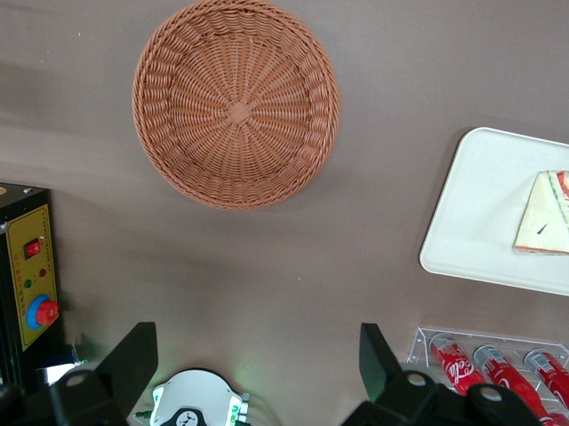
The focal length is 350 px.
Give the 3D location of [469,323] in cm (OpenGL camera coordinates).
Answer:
(36.4, -21.1, -68.2)

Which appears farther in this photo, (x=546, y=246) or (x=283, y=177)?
(x=546, y=246)

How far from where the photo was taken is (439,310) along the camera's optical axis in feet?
2.20

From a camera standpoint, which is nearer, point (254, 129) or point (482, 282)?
point (254, 129)

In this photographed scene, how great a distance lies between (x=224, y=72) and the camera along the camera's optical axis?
20.09 inches

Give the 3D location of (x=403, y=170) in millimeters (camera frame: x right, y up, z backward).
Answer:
(194, 78, -574)

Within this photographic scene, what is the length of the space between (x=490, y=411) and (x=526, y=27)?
60.3 centimetres

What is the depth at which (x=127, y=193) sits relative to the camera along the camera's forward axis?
1.926 ft

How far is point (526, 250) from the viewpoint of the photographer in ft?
2.05

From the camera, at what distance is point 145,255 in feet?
2.06

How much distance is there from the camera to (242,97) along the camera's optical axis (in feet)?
1.72

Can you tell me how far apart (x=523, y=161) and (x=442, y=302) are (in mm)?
289

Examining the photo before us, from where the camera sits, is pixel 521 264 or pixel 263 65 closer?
pixel 263 65

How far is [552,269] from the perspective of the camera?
0.64 m

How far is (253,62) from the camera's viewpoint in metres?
0.51

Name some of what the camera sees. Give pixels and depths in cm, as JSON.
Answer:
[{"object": "tray", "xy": [470, 231], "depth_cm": 61.0}, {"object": "sandwich", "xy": [542, 226], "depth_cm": 60.6}]

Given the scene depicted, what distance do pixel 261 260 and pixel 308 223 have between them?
11.1cm

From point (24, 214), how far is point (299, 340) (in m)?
0.53
